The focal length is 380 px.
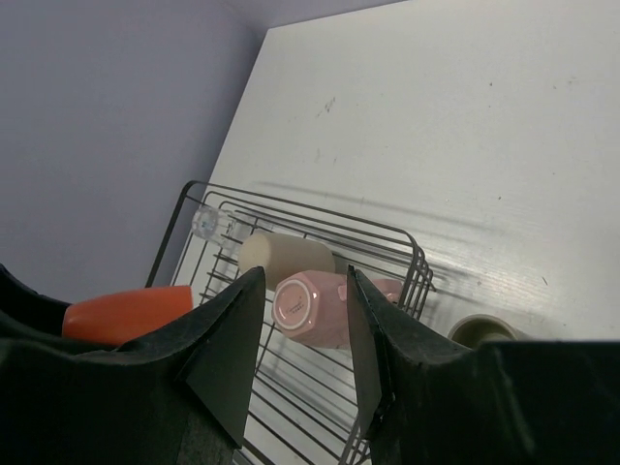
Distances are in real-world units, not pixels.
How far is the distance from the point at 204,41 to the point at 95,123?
0.265m

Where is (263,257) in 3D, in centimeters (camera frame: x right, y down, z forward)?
(-5.8, 2.9, 41.1)

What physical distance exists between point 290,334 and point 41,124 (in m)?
0.524

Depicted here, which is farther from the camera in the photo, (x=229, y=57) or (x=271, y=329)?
(x=229, y=57)

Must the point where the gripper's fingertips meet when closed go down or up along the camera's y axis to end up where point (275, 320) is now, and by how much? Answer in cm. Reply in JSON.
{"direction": "down", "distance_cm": 6.9}

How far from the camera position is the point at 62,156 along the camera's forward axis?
0.604m

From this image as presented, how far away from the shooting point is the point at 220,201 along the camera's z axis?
0.716 meters

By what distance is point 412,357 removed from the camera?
64 millimetres

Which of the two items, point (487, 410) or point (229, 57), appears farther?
point (229, 57)

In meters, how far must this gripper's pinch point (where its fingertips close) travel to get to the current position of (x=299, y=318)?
0.214

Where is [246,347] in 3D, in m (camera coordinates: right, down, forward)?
(-0.022, 0.036, 0.116)

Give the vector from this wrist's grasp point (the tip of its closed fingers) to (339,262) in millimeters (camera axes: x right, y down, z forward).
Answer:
(35, 24, 361)

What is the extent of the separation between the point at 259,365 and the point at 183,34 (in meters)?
0.605

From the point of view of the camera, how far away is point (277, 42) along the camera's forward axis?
74.7 cm

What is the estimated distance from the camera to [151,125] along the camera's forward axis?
695 mm

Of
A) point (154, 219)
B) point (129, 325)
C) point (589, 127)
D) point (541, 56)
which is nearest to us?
point (129, 325)

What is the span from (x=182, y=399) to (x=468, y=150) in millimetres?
445

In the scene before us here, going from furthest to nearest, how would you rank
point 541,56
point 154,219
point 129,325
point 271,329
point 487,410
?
point 154,219 > point 271,329 > point 541,56 > point 129,325 > point 487,410

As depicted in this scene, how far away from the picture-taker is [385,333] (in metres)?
0.083

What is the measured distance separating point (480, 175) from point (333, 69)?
32.5 centimetres

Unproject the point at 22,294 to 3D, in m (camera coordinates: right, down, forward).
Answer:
(-0.258, 0.056, 0.329)

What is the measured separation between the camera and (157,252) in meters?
0.750

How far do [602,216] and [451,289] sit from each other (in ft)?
0.504

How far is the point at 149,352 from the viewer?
70 mm

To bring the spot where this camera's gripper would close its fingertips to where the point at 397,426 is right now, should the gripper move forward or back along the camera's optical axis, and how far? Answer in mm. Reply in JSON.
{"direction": "back", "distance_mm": 89}

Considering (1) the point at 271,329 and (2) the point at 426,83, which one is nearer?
(2) the point at 426,83

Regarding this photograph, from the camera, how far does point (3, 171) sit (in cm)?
55.6
